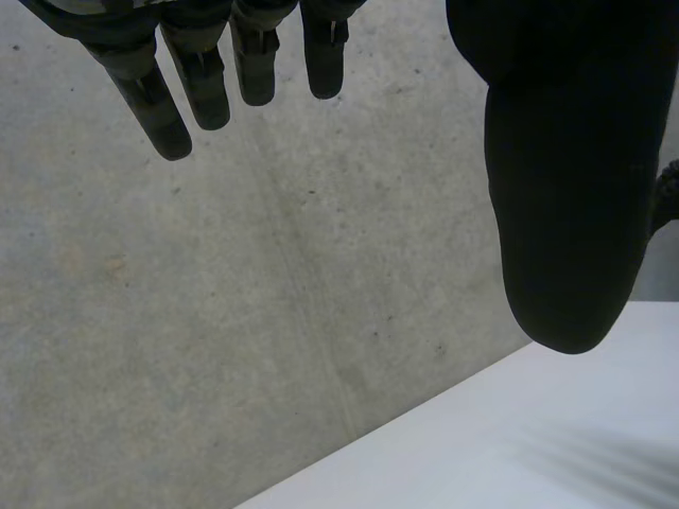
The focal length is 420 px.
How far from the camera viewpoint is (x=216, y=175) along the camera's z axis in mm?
669

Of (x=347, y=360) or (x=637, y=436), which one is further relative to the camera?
(x=347, y=360)

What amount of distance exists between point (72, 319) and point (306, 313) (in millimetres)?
342

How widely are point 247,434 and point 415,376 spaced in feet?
1.01

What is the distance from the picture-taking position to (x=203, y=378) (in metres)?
0.64

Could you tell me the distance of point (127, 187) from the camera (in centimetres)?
62.4

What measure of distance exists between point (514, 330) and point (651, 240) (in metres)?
0.48

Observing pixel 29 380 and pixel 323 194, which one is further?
pixel 323 194

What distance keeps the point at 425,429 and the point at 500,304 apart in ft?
1.03

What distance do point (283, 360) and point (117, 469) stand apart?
28.0cm

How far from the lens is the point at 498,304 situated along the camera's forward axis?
2.743 feet

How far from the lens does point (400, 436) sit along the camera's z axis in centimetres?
66.8

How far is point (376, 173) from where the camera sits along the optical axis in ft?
2.52

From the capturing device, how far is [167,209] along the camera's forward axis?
0.64 meters

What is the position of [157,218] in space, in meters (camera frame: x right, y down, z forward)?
(-0.280, -0.060, 0.635)

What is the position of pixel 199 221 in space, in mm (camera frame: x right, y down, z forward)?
(-221, -58, 655)

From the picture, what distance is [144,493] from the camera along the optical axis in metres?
0.60

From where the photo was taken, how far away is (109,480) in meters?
0.59

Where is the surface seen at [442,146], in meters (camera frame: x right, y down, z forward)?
(0.202, -0.220, 0.822)

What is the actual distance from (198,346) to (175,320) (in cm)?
5.3

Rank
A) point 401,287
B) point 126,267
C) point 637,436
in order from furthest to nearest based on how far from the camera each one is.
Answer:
point 401,287 > point 126,267 > point 637,436

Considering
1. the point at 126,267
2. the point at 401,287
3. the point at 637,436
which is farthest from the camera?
the point at 401,287

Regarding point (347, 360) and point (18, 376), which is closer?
point (18, 376)
